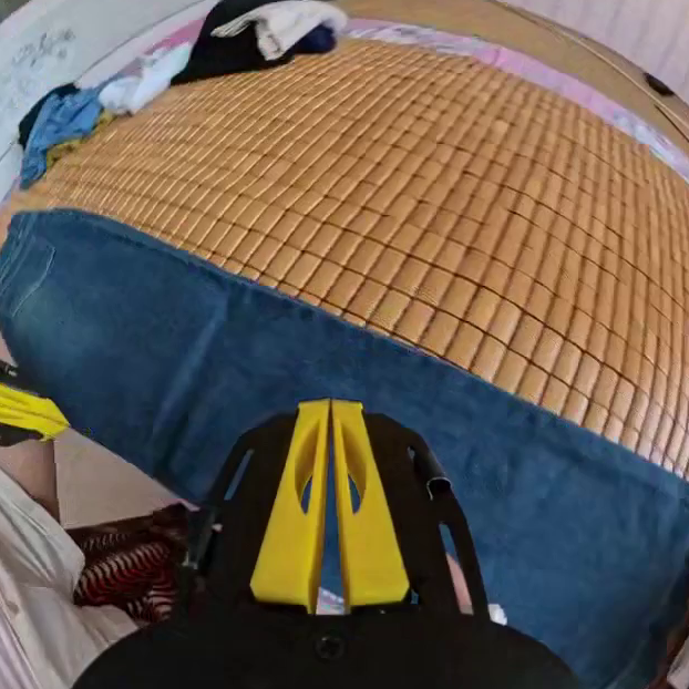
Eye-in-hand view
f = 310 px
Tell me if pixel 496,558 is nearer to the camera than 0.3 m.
Yes

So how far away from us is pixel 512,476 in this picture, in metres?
Roughly 0.188 m

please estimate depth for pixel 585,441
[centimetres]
Roughly 18.9 cm

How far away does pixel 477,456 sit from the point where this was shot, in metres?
Roughly 0.193 m

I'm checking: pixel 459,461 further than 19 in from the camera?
No

